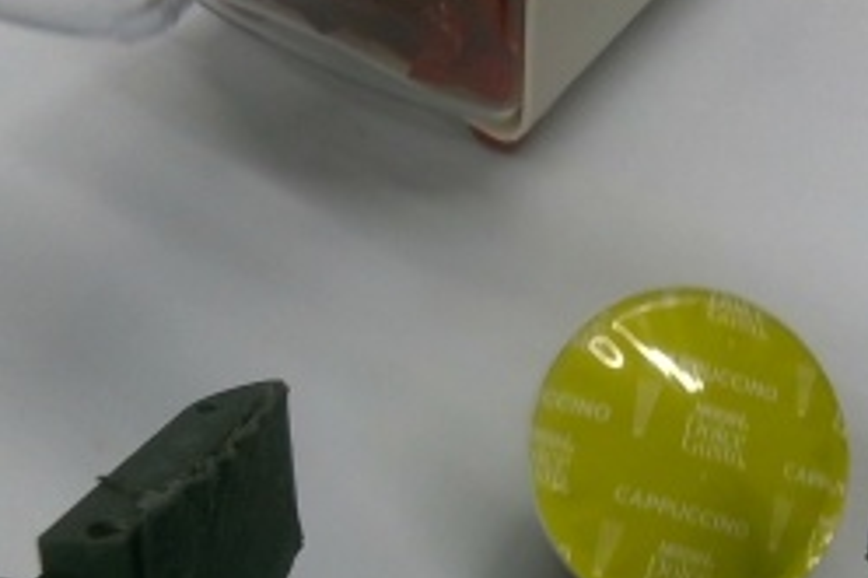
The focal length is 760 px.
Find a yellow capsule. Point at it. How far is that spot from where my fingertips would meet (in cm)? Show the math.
Where the fingertips would meet: at (573, 411), depth ~ 11.2 cm
Yellow capsule: at (691, 457), depth ~ 12.0 cm
Forward = object depth - fingertip depth = 12.0 - 11.2 = 0.8 cm
Right of the fingertips ~ 1.9 cm
Down from the fingertips ~ 0.8 cm
Straight-line distance = sqrt(forward**2 + right**2 + down**2) = sqrt(0.8**2 + 1.9**2 + 0.8**2) = 2.2 cm
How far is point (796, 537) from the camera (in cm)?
12.1
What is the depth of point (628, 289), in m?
0.18
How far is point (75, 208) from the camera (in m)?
0.19
